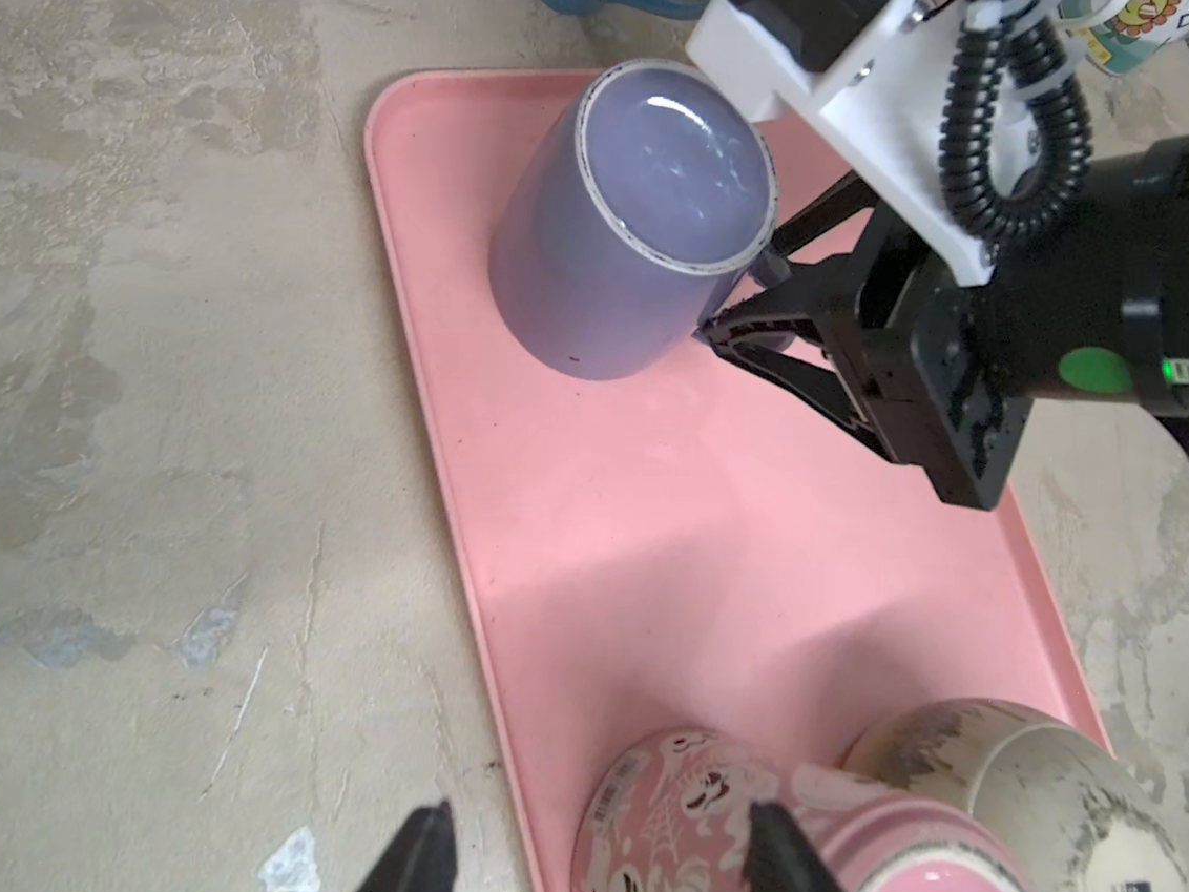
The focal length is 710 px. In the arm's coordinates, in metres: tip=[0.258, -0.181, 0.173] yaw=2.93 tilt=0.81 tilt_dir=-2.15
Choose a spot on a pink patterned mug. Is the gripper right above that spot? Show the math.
Pink patterned mug: pixel (925, 873)
Spot straight below the gripper: (424, 665)
Gap right in the image ≈ 0.096 m
Gap up in the image ≈ -0.036 m
Image right, in the arm's axes = (cos(yaw), sin(yaw)) = (cos(2.93), sin(2.93)) = (-0.978, 0.210)
Image up, in the arm's axes = (-sin(yaw), cos(yaw)) = (-0.210, -0.978)
Move = gap right × image right + gap up × image up = 0.096 × (-0.978, 0.210) + (-0.036) × (-0.210, -0.978) = (-0.086, 0.055) m
New position = tip + move = (0.258, -0.181) + (-0.086, 0.055) = (0.172, -0.126) m
Distance to move = √((-0.086)² + 0.055²) = 0.102 m
Lined up (within 0.02 m)? 0.102 ≥ 0.02, so no
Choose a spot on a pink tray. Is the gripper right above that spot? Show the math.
Pink tray: pixel (743, 580)
Spot straight below the gripper: (424, 665)
Gap right in the image ≈ 0.127 m
Gap up in the image ≈ 0.025 m
Image right, in the arm's axes = (cos(yaw), sin(yaw)) = (cos(2.93), sin(2.93)) = (-0.978, 0.210)
Image up, in the arm's axes = (-sin(yaw), cos(yaw)) = (-0.210, -0.978)
Move = gap right × image right + gap up × image up = 0.127 × (-0.978, 0.210) + 0.025 × (-0.210, -0.978) = (-0.129, 0.002) m
New position = tip + move = (0.258, -0.181) + (-0.129, 0.002) = (0.129, -0.179) m
Distance to move = √((-0.129)² + 0.002²) = 0.129 m
Lined up (within 0.02 m)? 0.129 ≥ 0.02, so no
